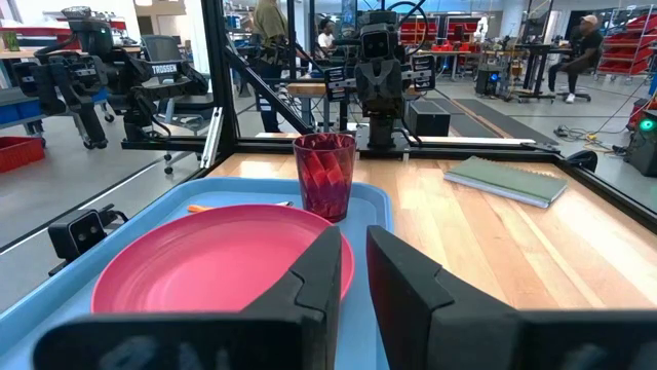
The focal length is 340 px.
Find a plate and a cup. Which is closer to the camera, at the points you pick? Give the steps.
Plate: at (208, 261), depth ≈ 39.0 cm
Cup: at (322, 176), depth ≈ 45.4 cm
Depths: 39.0 < 45.4
Closer to the camera: plate
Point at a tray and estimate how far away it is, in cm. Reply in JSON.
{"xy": [58, 301], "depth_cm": 32.9}
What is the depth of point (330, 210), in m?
0.48
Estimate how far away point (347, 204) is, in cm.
50.0
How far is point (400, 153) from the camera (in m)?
0.73
